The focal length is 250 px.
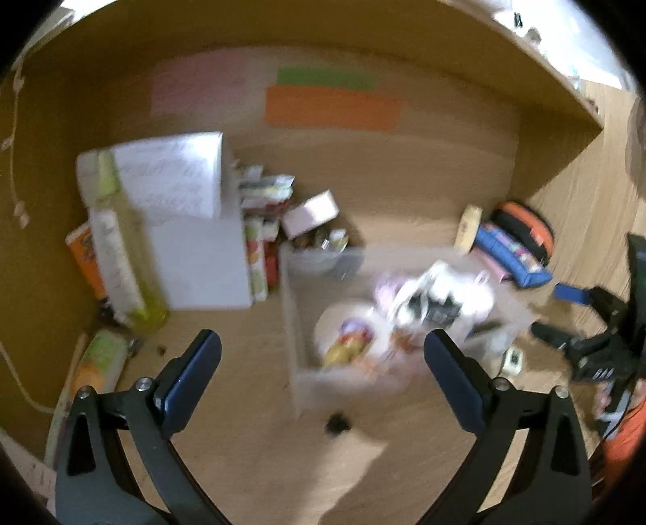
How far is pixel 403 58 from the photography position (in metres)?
0.272

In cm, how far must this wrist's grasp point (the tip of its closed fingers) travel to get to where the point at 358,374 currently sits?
5.2

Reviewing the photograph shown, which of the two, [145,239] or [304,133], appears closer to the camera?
[145,239]

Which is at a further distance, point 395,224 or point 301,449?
point 395,224

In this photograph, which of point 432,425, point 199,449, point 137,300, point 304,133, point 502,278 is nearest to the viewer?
point 199,449

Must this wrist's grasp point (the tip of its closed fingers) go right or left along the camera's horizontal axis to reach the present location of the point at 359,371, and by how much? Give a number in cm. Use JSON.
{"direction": "right", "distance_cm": 2.5}

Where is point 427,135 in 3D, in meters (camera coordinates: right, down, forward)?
(0.179, -0.214, 0.359)

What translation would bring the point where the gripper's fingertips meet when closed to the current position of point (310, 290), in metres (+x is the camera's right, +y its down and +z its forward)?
(-0.015, 0.001, 0.177)

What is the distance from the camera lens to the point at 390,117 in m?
0.335

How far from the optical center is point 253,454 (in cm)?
15.3

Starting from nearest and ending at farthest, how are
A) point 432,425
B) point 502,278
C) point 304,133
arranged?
point 432,425 → point 304,133 → point 502,278

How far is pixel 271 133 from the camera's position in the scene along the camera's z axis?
1.050ft

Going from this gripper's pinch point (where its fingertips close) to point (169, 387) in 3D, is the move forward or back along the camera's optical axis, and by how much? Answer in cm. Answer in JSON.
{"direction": "back", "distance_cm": 6.8}

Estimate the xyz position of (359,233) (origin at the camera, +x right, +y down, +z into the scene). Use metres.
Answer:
(0.063, -0.050, 0.434)

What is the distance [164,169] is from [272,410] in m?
0.235

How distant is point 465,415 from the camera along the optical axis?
0.203 feet

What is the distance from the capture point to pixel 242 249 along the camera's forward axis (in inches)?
10.58

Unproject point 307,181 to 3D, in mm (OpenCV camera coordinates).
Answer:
(-24, -123, 370)

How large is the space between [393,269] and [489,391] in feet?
0.860

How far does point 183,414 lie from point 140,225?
249mm

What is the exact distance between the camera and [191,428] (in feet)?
0.535

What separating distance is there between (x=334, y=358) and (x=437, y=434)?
0.137 metres

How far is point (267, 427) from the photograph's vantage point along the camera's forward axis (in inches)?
7.02

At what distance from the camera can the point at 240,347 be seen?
0.828ft

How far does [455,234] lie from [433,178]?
0.145 metres

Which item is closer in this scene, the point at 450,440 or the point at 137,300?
the point at 450,440

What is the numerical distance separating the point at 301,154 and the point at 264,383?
0.308 m
